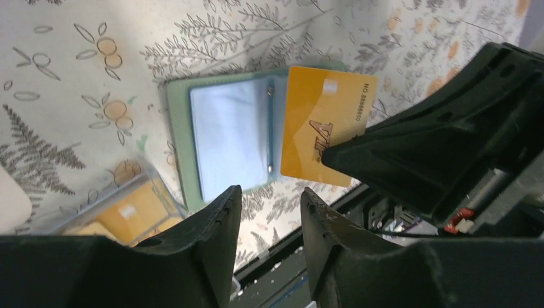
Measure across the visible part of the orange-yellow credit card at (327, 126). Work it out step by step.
Actual size ~ 5.2 cm
Edge pixels: (285, 120), (363, 132)
Apparent size = sqrt((363 - 285)**2 + (132 - 120)**2) = 79 px
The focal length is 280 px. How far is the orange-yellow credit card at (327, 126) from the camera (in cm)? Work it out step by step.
Depth = focal length * actual size / apparent size = 280 * 5.2 / 79 = 18.4 cm
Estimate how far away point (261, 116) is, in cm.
22.7
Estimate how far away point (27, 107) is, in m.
0.15
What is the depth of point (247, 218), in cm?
26.7
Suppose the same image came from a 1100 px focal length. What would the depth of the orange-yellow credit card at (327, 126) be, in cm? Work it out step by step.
Depth = focal length * actual size / apparent size = 1100 * 5.2 / 79 = 72.4 cm
